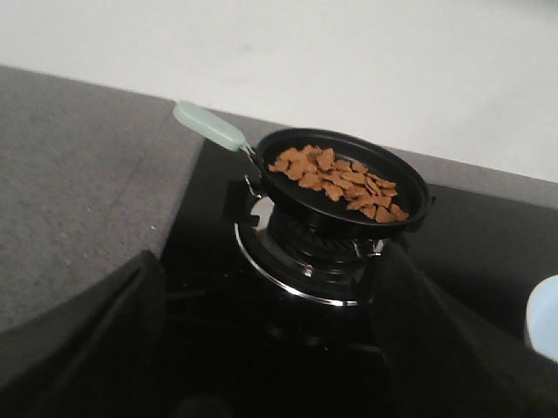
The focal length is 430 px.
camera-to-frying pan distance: 33 cm
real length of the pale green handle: 7 cm
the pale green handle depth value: 35 cm
